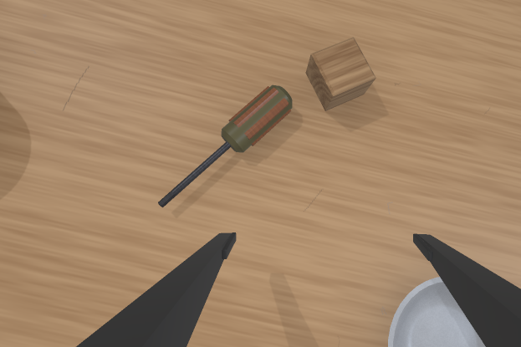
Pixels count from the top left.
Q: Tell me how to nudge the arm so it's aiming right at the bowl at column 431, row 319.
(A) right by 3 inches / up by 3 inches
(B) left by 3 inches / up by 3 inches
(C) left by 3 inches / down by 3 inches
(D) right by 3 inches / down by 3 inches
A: D
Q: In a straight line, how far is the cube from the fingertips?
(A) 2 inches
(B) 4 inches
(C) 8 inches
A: B
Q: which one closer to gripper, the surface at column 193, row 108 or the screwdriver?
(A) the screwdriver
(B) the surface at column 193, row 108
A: A
